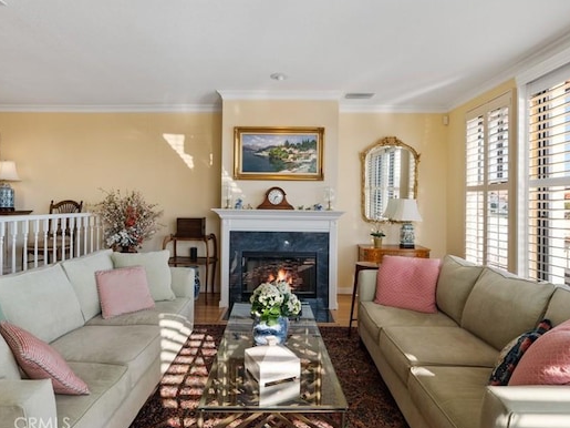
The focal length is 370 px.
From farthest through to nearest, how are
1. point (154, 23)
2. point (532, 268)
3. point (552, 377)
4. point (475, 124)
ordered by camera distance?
point (475, 124) > point (532, 268) > point (154, 23) > point (552, 377)

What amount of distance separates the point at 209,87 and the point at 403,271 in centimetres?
305

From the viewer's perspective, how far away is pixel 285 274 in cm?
467

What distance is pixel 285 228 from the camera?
4607mm

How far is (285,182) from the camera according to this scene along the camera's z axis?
4.76 metres

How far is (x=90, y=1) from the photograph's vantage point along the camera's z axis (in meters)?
2.53

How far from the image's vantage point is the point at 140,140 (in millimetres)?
5277

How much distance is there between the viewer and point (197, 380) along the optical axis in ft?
8.79

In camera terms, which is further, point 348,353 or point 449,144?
point 449,144

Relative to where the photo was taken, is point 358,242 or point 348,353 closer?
point 348,353

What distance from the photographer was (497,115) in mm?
4039

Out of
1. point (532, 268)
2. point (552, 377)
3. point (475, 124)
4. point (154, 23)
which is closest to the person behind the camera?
point (552, 377)

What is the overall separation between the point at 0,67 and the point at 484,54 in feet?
15.7

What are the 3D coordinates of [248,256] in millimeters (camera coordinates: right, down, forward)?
(-461, 534, 4636)

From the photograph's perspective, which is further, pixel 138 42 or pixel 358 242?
pixel 358 242

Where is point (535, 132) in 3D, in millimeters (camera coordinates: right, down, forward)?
(2365, -770, 3541)

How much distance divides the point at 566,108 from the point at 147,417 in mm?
3898

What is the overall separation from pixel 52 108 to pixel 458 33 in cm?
521

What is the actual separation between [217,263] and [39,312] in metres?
3.12

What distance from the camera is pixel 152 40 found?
3133 millimetres

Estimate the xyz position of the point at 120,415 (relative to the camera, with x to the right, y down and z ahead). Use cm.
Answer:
(-83, 100, 184)

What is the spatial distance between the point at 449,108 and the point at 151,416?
16.5ft

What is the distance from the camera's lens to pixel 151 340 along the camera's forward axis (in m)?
2.34
